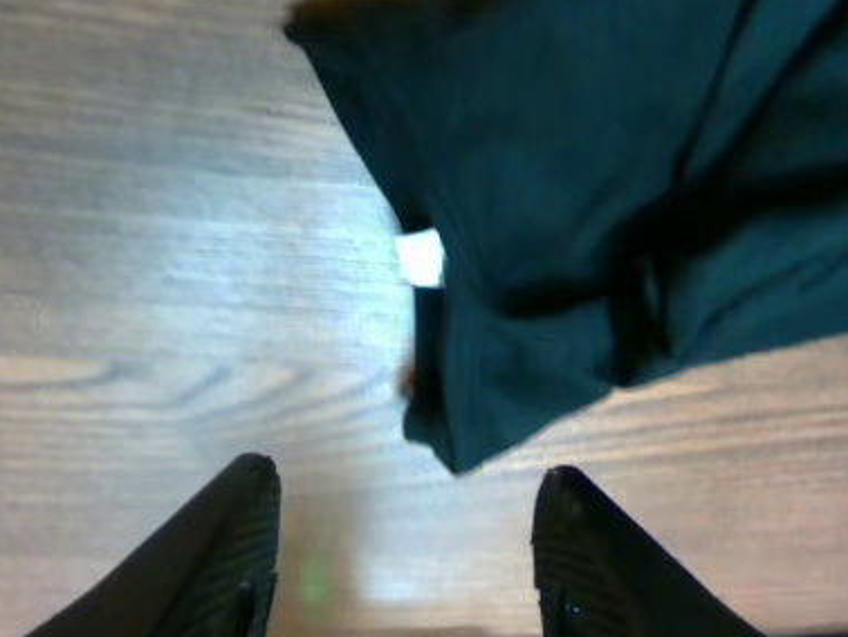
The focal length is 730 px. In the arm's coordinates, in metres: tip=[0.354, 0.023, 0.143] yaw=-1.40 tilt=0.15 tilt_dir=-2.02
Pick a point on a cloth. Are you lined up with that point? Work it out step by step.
Cloth: pixel (748, 142)
Spot straight below the gripper: (351, 92)
Offset right in the picture ≈ 0.136 m
Offset up in the picture ≈ -0.022 m
Picture right, in the arm's axes = (cos(yaw), sin(yaw)) = (cos(-1.40), sin(-1.40)) = (0.170, -0.985)
Picture up, in the arm's axes = (-sin(yaw), cos(yaw)) = (0.985, 0.170)
Move = offset right * picture right + offset up * picture up = 0.136 * (0.170, -0.985) + (-0.022) * (0.985, 0.170) = (0.001, -0.138) m
New position = tip + move = (0.354, 0.023) + (0.001, -0.138) = (0.355, -0.115) m
Distance to move = sqrt(0.001^2 + (-0.138)^2) = 0.138 m
Lined up (within 0.02 m)? 0.138 >= 0.02, so no
